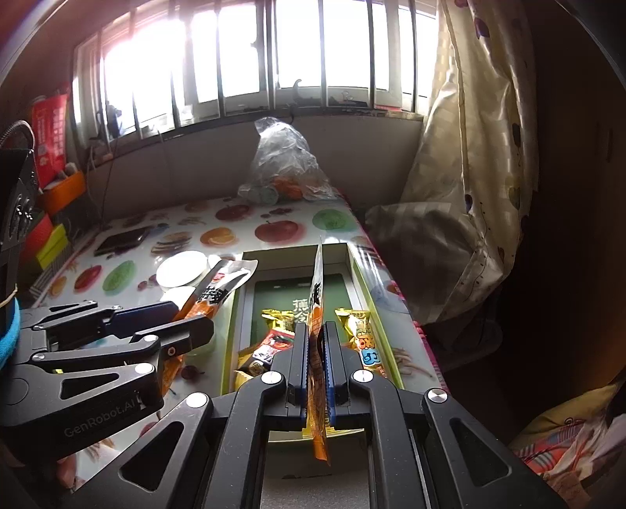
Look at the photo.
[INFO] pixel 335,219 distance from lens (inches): 18.6
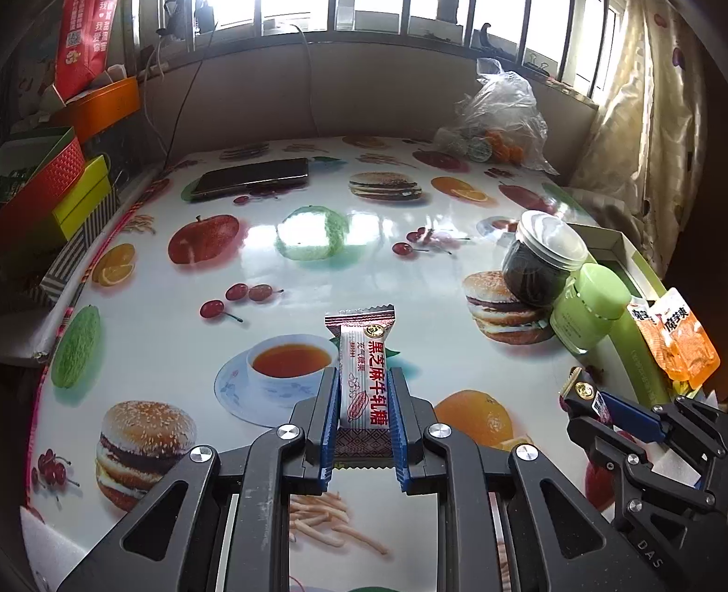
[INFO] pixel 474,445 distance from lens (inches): 2.8
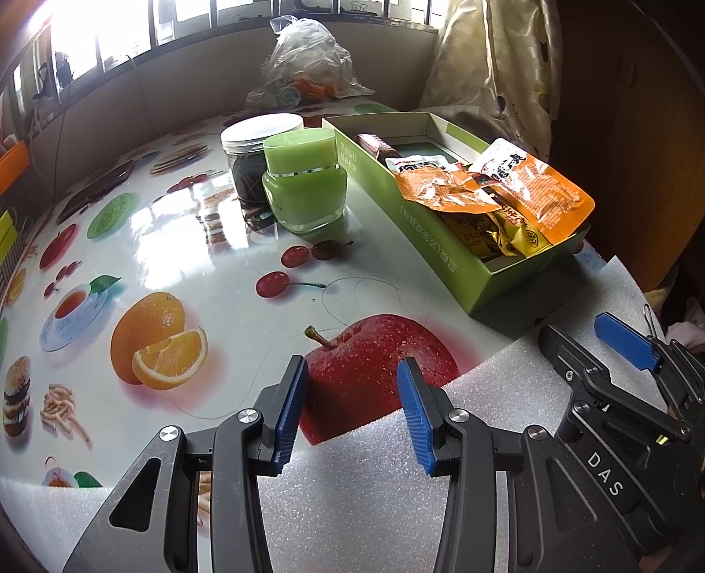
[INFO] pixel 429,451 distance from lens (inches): 2.6
